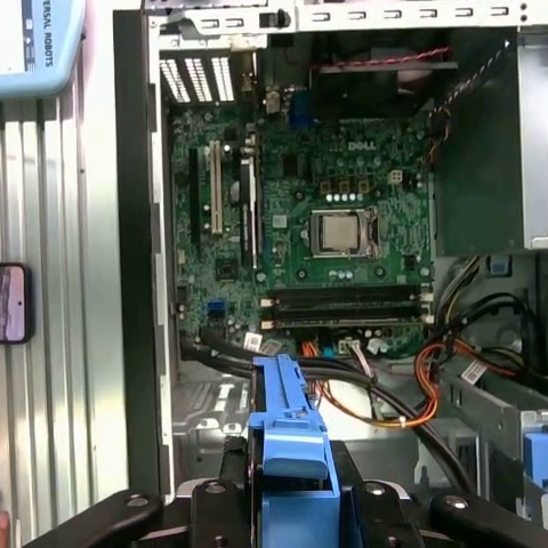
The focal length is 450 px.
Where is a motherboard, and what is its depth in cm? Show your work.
Pixel: (303, 225)
Opposite edges: (175, 227), (431, 232)
Span in the image = √((431 − 175)² + (232 − 227)²) = 256 px
Real span ≈ 24.5 cm
Distance from the camera = focal length × real span ÷ span in the image = 450 × 24.5 ÷ 256 = 43.1 cm
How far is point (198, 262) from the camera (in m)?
0.43
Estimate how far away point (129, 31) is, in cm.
27.5
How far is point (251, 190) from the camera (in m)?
0.36
